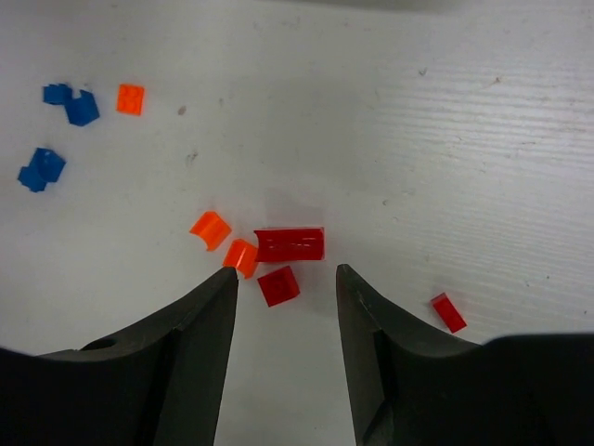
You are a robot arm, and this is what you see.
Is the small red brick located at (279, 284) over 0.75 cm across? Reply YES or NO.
YES
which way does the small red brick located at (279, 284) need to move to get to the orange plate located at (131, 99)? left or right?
Left
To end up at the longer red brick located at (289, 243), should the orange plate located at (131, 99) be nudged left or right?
Right
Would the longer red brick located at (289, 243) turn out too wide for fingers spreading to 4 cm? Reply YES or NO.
NO
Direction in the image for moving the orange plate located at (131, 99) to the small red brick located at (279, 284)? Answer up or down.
Down
